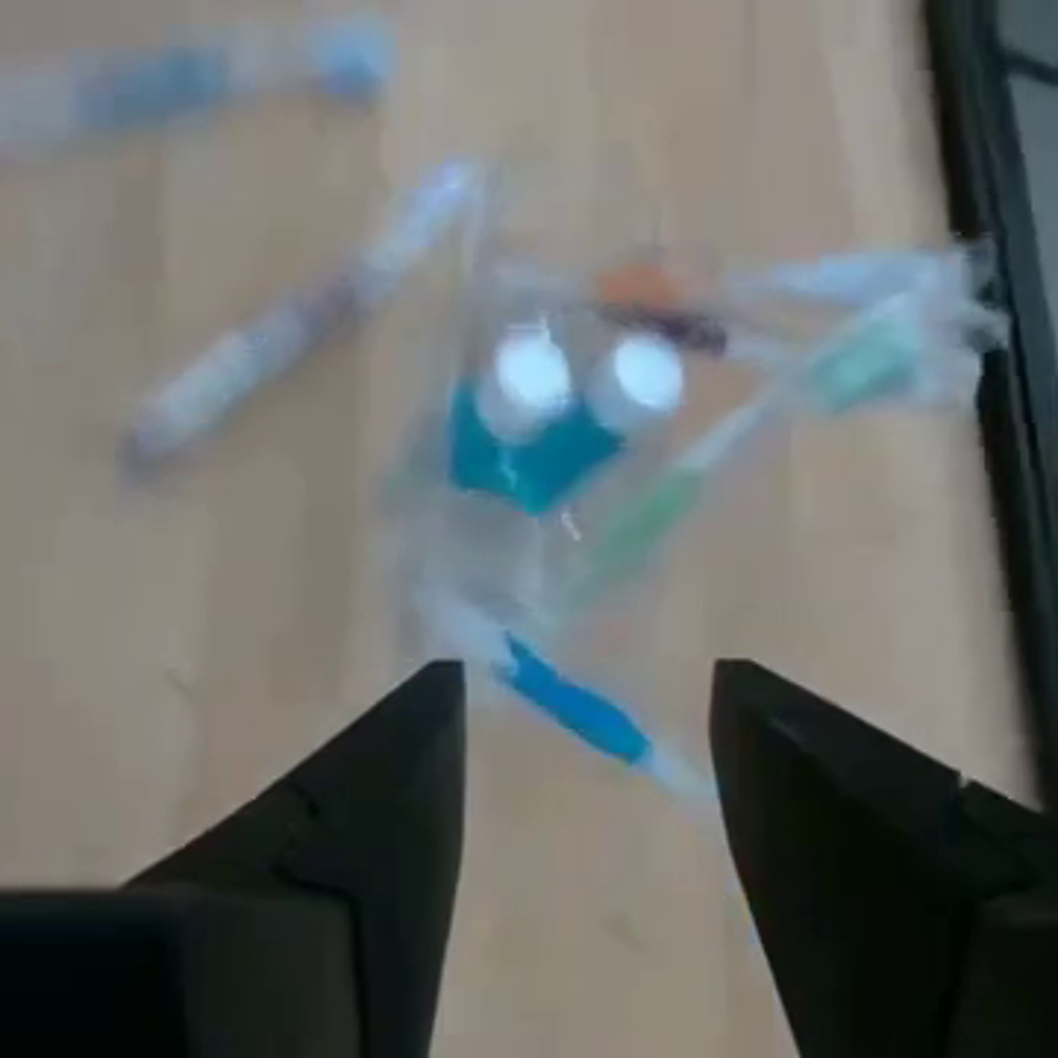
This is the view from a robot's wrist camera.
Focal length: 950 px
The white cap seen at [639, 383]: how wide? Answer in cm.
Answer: 2.9 centimetres
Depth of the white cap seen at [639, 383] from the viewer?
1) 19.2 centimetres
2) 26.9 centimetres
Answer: 2
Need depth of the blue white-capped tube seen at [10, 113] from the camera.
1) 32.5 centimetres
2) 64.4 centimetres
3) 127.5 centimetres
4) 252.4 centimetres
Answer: 1
